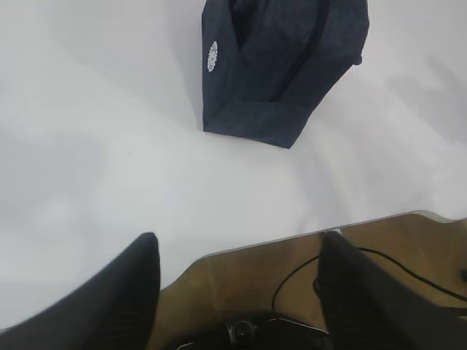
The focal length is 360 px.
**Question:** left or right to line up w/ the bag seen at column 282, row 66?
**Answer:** right

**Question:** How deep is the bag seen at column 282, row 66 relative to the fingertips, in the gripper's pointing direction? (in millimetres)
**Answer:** ~251 mm

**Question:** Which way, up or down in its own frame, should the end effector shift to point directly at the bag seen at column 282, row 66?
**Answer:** up

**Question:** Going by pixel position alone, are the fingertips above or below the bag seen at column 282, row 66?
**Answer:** below

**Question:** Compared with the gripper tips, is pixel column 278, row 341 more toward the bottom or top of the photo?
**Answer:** bottom

